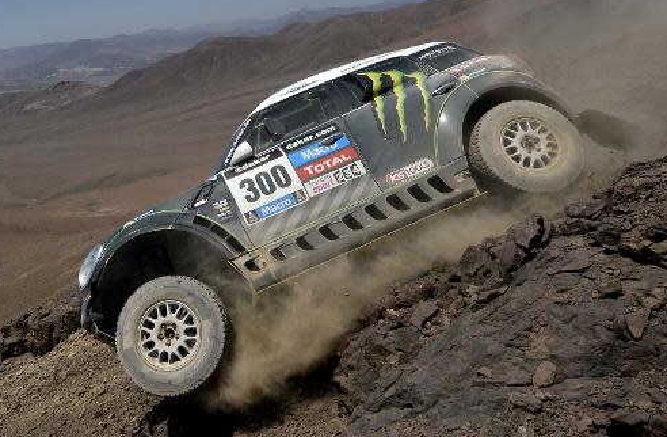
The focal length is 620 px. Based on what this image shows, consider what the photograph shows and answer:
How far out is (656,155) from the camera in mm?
6066

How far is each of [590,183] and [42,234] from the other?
16581 millimetres

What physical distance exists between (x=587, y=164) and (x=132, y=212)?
50.9 ft

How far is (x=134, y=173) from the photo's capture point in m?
27.8

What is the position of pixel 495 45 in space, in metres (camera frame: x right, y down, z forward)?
(9.31, -9.96, 35.47)

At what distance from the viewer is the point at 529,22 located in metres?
35.2

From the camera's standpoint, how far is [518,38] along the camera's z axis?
31.5 m

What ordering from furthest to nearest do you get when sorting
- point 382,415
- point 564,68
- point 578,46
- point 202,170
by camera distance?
point 202,170 > point 578,46 > point 564,68 > point 382,415

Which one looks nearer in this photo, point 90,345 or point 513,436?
point 513,436

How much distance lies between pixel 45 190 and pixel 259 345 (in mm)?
26597

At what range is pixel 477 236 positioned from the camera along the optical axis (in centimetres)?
549

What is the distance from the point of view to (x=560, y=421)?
307cm

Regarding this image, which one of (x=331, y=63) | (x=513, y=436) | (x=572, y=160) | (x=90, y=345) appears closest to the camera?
(x=513, y=436)

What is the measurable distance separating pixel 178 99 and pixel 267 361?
2705 inches

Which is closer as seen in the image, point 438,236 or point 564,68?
point 438,236

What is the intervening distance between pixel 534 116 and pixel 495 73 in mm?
555

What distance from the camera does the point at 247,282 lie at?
5573 millimetres

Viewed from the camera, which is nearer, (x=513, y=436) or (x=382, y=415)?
(x=513, y=436)

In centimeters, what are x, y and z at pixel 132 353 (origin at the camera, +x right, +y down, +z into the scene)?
(-165, 110, 514)

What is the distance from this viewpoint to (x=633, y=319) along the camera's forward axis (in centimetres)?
329

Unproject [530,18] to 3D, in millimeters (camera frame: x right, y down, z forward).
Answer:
(11454, -11637, 35785)

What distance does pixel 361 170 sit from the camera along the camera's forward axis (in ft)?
17.7

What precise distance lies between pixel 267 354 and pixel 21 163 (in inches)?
1660
